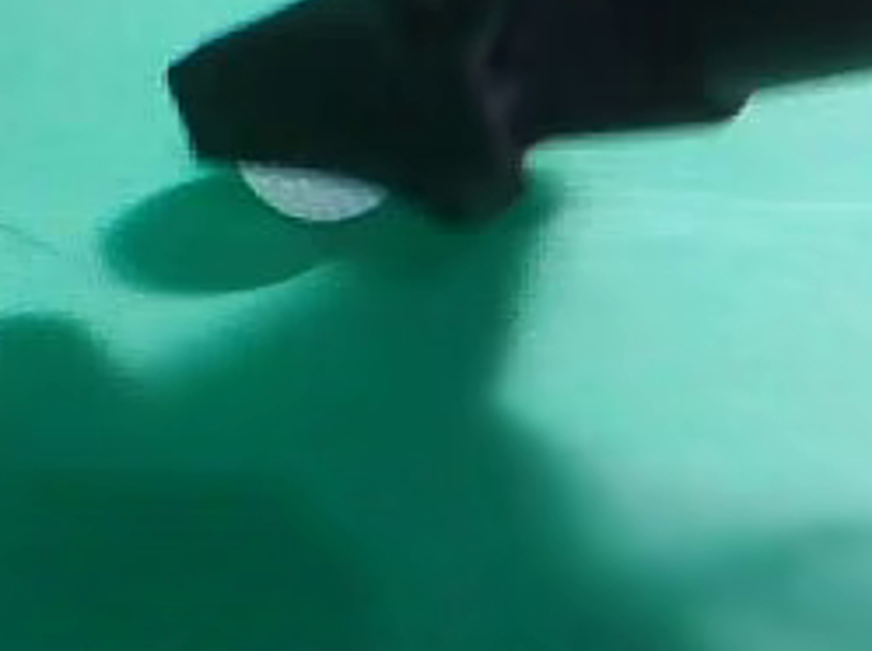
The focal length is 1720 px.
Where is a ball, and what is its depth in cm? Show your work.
Pixel: (306, 197)
Endpoints: (247, 185), (374, 210)
Size in the image = √((374 - 247)² + (210 - 185)²) = 129 px
Actual size ≈ 2.7 cm
Depth = focal length × actual size / size in the image = 1720 × 2.7 / 129 = 36.0 cm
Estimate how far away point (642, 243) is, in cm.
36.4
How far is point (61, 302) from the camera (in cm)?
36.0
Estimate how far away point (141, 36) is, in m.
0.43
